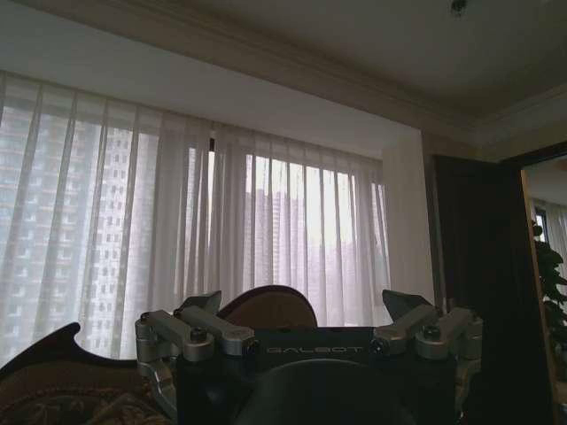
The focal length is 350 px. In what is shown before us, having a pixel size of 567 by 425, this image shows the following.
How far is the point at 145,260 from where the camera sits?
7.574 ft

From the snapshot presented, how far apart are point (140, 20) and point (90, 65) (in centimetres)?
43.1

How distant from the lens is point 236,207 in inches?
107.31

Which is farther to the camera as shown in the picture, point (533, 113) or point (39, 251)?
point (533, 113)

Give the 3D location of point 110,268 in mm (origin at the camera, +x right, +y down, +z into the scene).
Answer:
(-1103, 336, 2196)

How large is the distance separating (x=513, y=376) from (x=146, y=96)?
3029mm

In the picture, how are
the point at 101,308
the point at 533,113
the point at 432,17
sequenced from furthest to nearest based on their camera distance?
the point at 533,113, the point at 101,308, the point at 432,17

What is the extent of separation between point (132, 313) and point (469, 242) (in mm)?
2278

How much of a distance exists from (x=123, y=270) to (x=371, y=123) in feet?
6.40

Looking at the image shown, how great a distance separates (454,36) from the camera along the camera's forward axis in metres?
1.95

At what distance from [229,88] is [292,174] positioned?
1.10 metres

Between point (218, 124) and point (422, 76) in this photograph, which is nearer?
point (422, 76)

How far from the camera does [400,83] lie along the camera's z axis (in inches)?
95.62

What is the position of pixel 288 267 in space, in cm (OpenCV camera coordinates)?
(2.8, 42.4, 284.5)

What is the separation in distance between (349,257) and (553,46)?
2024mm

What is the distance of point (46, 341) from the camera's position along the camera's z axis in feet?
4.96

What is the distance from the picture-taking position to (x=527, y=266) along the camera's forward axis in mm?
2527

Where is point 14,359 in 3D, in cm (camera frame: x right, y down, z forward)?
(-113.0, 60.5, 144.9)

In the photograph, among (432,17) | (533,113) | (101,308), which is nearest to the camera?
(432,17)

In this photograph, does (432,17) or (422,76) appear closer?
(432,17)

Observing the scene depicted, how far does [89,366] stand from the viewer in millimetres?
1557

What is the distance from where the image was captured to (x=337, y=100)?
221.7cm

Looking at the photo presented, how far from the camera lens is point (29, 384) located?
141.3 centimetres
